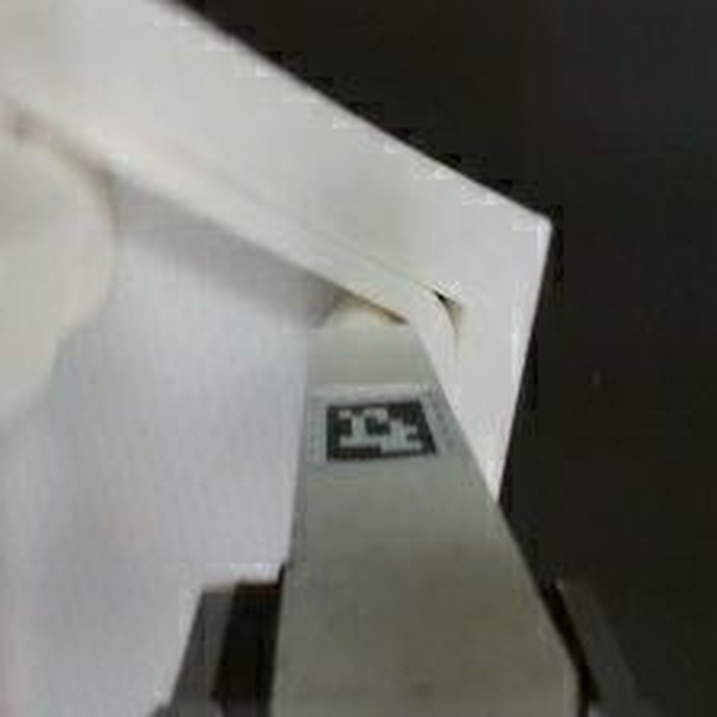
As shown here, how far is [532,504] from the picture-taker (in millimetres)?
194

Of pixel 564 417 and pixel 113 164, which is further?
pixel 564 417

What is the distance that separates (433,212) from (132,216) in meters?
0.100

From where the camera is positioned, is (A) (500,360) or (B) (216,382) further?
(B) (216,382)

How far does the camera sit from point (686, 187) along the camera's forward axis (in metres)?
0.180

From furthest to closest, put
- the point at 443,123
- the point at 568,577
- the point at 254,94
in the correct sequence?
1. the point at 568,577
2. the point at 443,123
3. the point at 254,94

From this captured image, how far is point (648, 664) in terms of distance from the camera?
8.06 inches

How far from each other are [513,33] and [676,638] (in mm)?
150

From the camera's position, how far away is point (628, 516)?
19.6 cm

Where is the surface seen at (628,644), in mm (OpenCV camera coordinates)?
(106, 66, 203)

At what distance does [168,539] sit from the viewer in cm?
18.6

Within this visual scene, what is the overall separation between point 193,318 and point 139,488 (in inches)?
1.62

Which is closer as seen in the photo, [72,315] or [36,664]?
[72,315]

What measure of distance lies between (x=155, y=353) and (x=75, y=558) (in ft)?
0.177

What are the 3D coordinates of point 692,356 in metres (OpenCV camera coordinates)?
(0.122, 0.001, 0.189)

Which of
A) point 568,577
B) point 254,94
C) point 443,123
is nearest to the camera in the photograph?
point 254,94

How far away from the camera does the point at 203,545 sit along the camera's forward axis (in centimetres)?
18.7

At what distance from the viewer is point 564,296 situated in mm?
183

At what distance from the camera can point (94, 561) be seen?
18.6 centimetres

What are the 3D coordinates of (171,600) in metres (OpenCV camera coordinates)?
(-0.072, 0.052, 0.189)

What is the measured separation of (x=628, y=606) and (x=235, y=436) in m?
0.158

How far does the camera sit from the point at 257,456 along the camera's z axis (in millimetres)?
183

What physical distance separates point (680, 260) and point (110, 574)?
217 mm
